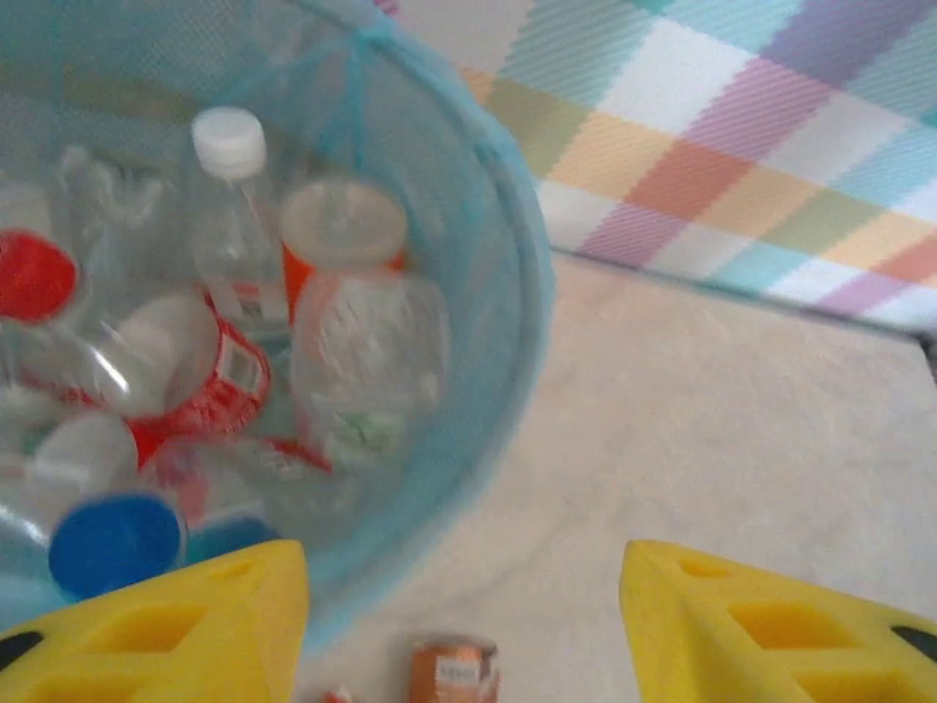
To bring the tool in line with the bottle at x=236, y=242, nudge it left.
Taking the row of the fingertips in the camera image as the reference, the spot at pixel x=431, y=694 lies below it.
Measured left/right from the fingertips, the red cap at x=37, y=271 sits 14.8 cm left.
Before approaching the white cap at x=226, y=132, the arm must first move 11.0 cm left and 4.8 cm up.
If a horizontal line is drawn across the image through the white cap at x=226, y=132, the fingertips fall below it.
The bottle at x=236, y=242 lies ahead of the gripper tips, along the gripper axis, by 23.4 cm.
